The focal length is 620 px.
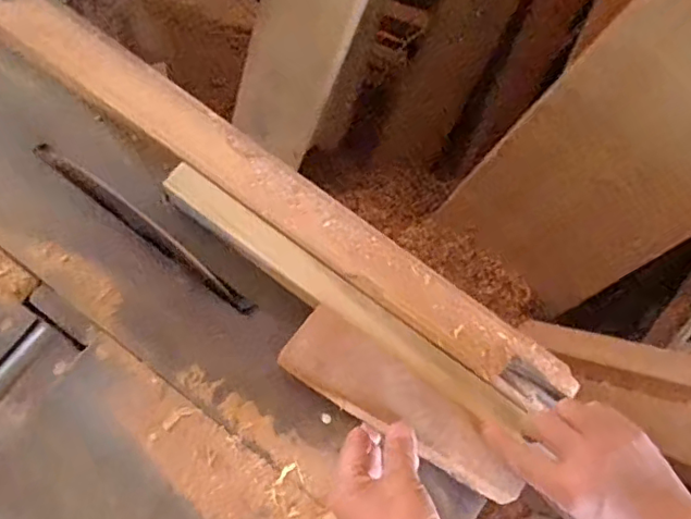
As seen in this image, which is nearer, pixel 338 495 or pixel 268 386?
pixel 338 495

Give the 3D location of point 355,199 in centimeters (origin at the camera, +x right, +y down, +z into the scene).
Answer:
(1.9, -12.0, 127.2)

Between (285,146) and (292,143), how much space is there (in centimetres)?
1.7

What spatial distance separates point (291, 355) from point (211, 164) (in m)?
0.199

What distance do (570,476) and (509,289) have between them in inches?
29.44

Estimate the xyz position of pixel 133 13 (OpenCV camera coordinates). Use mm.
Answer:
(-508, -586, 1494)

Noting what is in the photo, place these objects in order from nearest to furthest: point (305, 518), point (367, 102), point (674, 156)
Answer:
point (305, 518)
point (674, 156)
point (367, 102)

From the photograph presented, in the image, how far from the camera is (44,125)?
64.7 centimetres

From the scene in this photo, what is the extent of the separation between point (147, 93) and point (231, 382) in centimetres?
29.9

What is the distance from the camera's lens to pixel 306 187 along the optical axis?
594mm

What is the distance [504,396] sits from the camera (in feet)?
1.773

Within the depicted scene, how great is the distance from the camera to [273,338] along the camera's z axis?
0.591 metres

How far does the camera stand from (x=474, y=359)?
55.2cm

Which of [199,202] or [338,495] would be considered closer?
[338,495]

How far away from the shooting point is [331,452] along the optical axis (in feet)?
1.814

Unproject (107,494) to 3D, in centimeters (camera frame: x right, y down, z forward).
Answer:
(-21.3, 21.0, 53.9)

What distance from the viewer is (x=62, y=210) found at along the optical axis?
0.627 m

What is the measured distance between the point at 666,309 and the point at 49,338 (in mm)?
1043

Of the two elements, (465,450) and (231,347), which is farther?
(231,347)

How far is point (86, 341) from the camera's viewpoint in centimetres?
58.2

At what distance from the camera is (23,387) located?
565 mm

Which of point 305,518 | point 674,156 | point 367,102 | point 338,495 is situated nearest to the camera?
point 338,495

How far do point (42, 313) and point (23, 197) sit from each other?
128 mm
